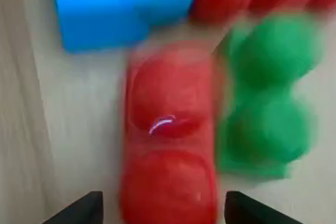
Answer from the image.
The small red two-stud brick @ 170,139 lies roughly 0.022 m from the fingertips.
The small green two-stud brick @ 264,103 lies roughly 0.049 m from the fingertips.
